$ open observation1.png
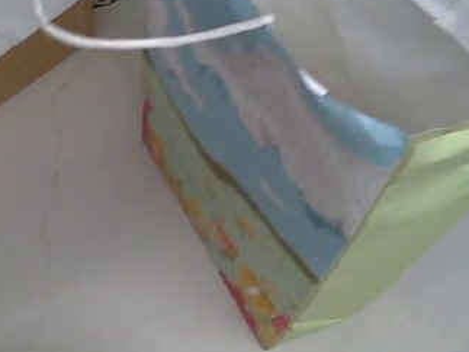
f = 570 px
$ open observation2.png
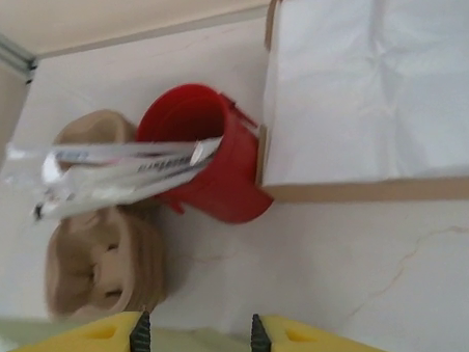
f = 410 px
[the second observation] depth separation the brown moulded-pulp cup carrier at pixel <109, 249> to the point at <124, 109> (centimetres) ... 14
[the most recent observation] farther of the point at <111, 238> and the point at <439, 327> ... point at <111, 238>
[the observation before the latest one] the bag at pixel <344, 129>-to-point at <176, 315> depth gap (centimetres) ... 21
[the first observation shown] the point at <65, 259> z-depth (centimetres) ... 43
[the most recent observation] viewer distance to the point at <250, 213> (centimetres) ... 39
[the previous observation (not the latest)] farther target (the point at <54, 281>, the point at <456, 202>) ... point at <54, 281>
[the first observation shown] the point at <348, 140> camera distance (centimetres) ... 21
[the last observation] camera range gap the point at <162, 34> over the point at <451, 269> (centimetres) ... 26
